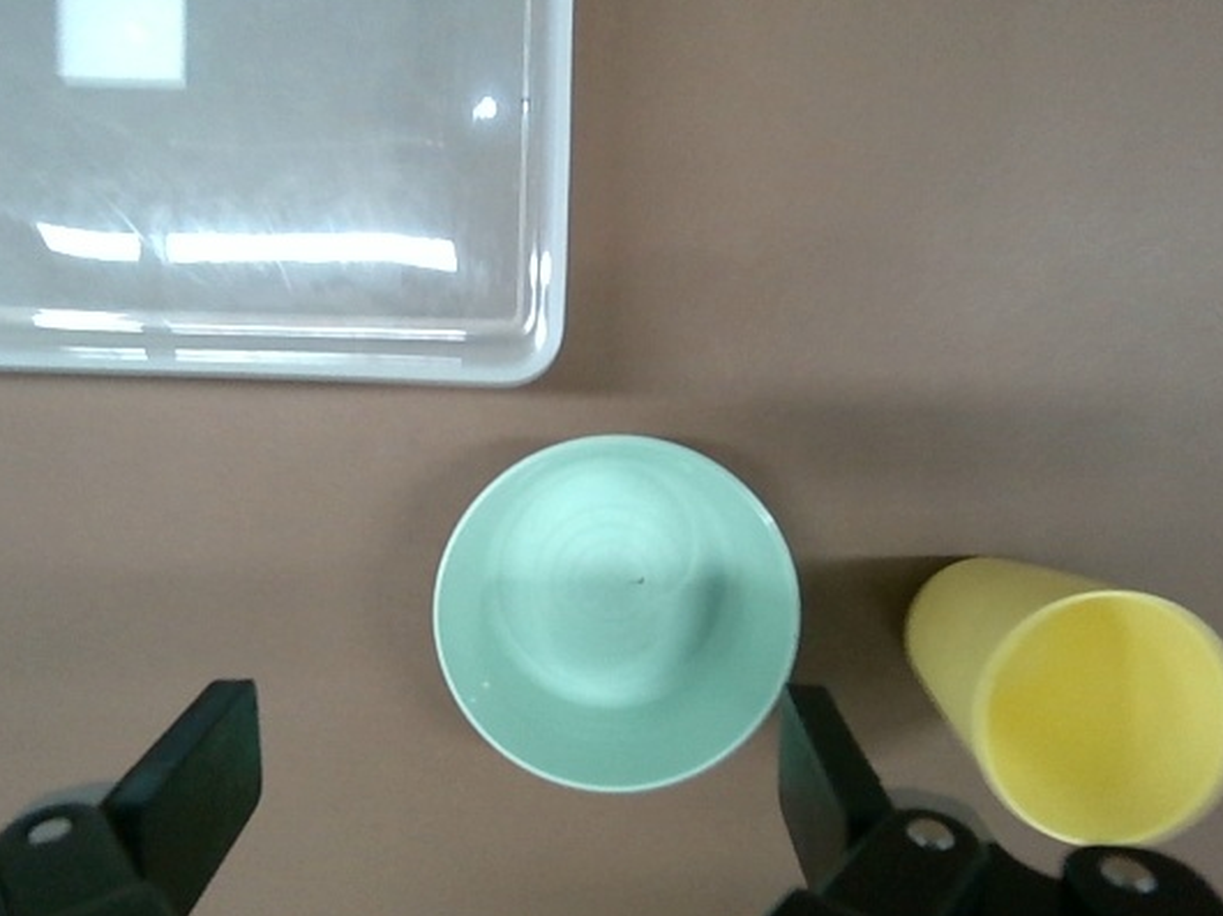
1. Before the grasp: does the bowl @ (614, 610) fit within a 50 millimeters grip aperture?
No
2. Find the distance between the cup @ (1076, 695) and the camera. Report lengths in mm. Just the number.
303
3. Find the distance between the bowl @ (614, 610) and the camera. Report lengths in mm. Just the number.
331
